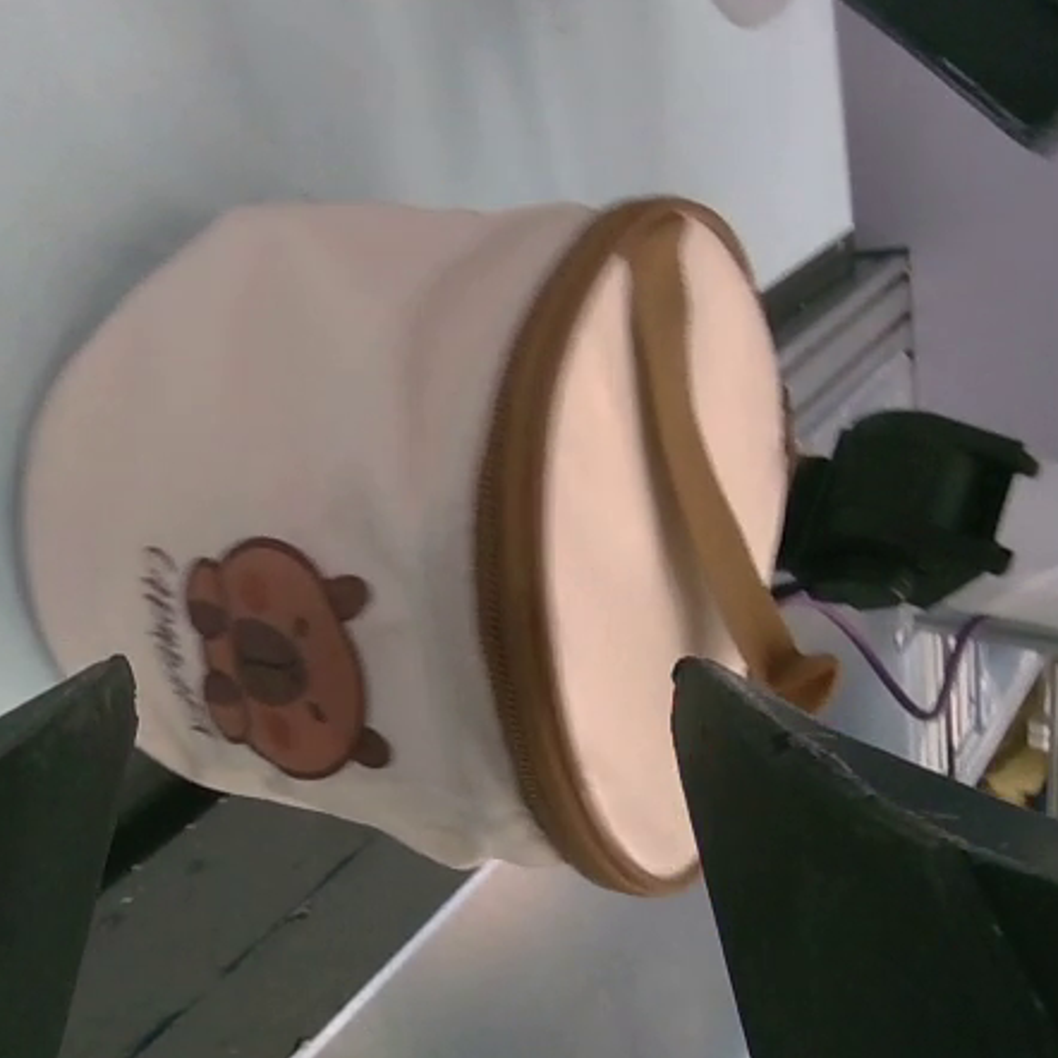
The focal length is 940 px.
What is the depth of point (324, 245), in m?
0.229
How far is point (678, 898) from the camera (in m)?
0.573
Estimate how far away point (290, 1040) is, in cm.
36.6
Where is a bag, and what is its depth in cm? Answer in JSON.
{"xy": [405, 489], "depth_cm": 19.3}
